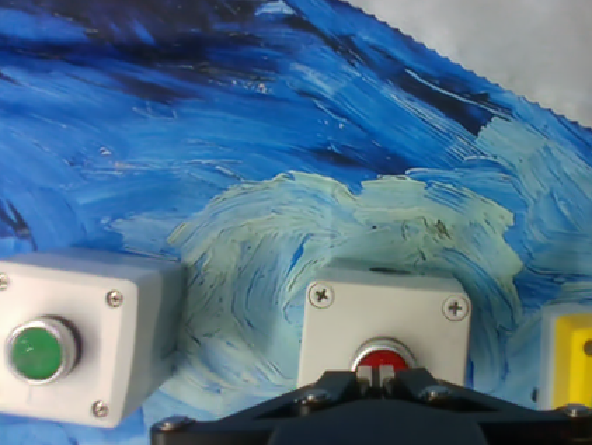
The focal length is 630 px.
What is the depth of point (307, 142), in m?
0.36
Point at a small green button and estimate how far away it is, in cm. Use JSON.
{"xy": [35, 357], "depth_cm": 27.8}
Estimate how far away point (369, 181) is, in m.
0.36
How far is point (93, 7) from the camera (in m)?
0.36
